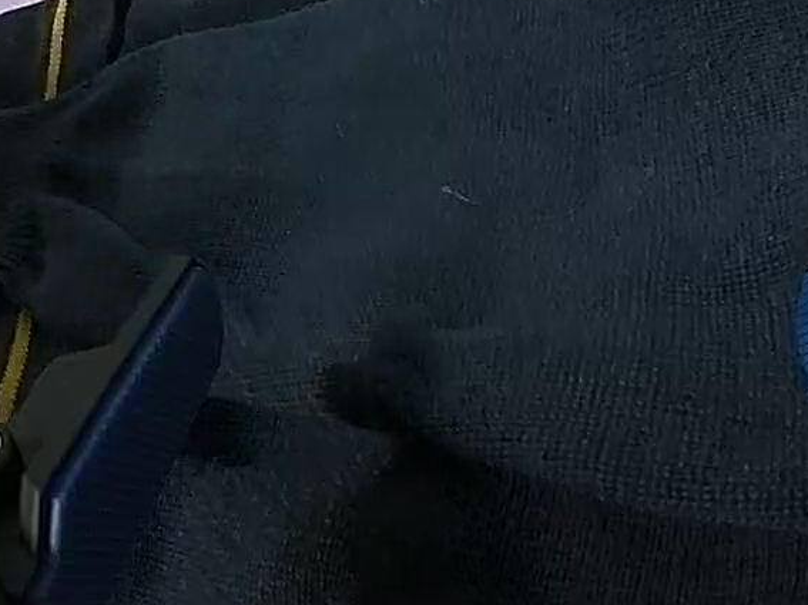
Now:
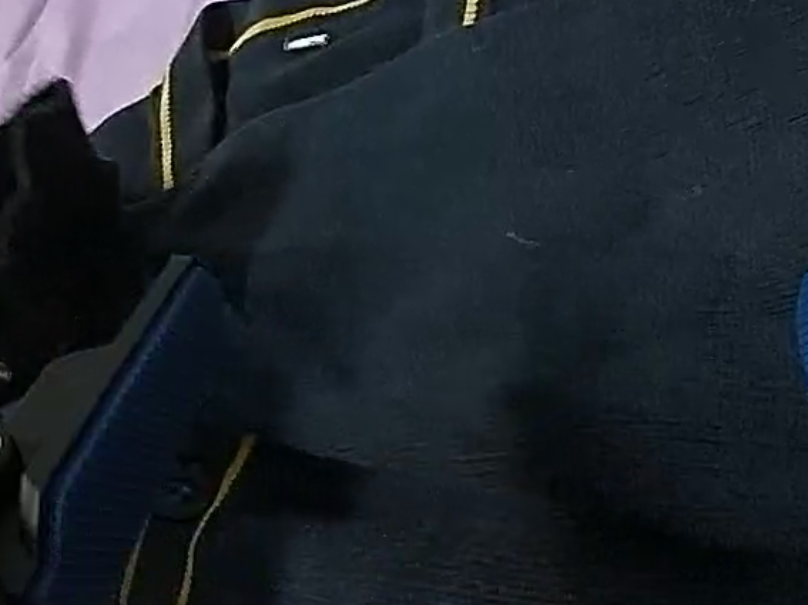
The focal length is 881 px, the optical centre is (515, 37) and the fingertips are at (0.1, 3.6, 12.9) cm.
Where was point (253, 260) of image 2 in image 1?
[150, 184]
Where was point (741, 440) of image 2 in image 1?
[703, 414]
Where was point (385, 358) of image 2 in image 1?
[309, 303]
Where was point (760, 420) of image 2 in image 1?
[722, 395]
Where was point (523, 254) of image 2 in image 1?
[464, 210]
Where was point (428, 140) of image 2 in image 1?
[363, 85]
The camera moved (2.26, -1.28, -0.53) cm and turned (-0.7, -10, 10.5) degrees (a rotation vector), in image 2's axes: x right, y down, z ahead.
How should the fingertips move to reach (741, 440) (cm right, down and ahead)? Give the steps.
In image 1: (703, 414)
Lens distortion: noticeable, but triangulation still works here
Without the rotation = (703, 414) rotated by (0.7, 10, -10.5) degrees = (940, 367)
Shift in x = 940 - 741 = 199 px
Pixels from centre = 940 - 515 = 425 px
Depth = (focal length * move right - pixels from centre * move ahead) / shift = (881 * 2.26 - 425 * (-0.53)) / 199 = (1991.06 - (-225.25)) / 199 = 2216.31 / 199 = 11.1 cm
Right of the camera: about 3.2 cm
Down from the camera: about 5.6 cm
Offset = (right, down, depth) - fingertips = (3.2, 5.6, 11.1) - (0.1, 3.6, 12.9) = (3.1, 2.0, -1.8) cm
If I closed now, would that point be between the fingertips? maybe
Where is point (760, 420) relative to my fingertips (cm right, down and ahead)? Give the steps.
In image 1: (722, 395)
Lens distortion: noticeable, but triangulation still works here
Without the rotation = (722, 395) rotated by (0.7, 10, -10.5) degrees = (957, 345)
Shift in x = 957 - 760 = 197 px
Pixels from centre = 957 - 515 = 442 px
Depth = (focal length * move right - pixels from centre * move ahead) / shift = (881 * 2.26 - 442 * (-0.53)) / 197 = (1991.06 - (-234.26)) / 197 = 2225.32 / 197 = 11.3 cm
Right of the camera: about 3.5 cm
Down from the camera: about 5.4 cm
Offset = (right, down, depth) - fingertips = (3.5, 5.4, 11.3) - (0.1, 3.6, 12.9) = (3.4, 1.8, -1.6) cm
If I closed now, would that point be between the fingertips? maybe
